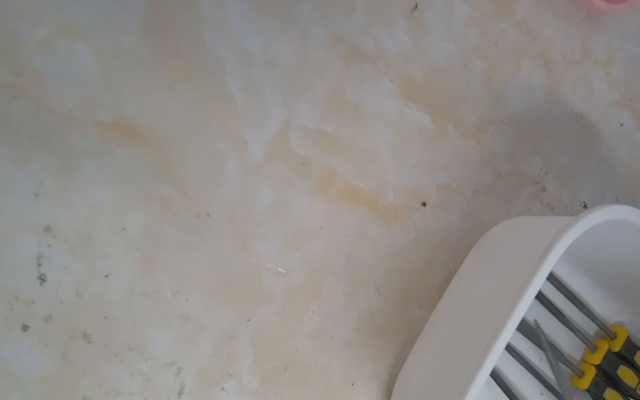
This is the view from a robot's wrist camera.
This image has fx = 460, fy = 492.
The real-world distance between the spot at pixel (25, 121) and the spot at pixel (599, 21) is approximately 275 millimeters.
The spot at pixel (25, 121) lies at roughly 169 millimeters from the camera.
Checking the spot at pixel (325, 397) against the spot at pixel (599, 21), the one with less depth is the spot at pixel (325, 397).
